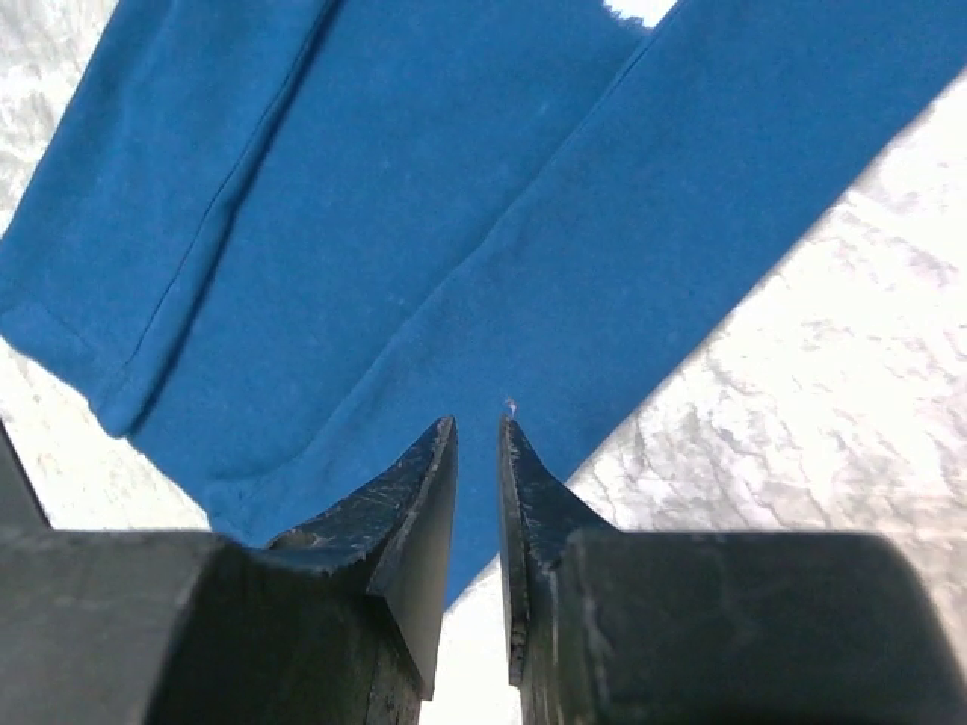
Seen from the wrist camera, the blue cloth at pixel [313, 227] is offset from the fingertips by 2.6 in to the left.
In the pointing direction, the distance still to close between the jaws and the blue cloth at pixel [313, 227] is 4.1 in.
